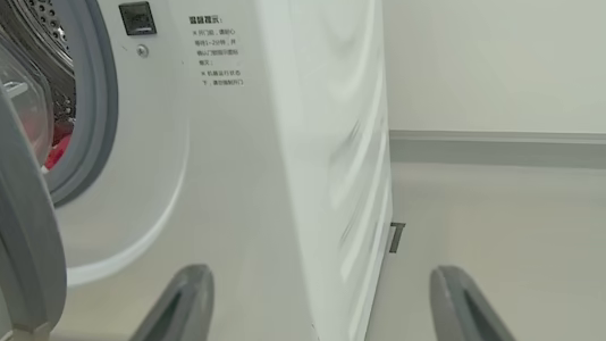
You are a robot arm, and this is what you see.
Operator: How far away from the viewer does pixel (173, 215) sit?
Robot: 17.5 inches.
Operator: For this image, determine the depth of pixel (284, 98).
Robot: 15.3 inches.
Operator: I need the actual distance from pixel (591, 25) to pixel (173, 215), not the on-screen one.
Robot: 27.8 inches.
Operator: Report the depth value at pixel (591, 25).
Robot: 33.8 inches.
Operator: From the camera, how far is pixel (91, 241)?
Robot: 19.6 inches.
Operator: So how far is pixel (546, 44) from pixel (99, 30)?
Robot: 27.7 inches.
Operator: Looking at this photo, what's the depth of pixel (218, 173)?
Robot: 16.3 inches.
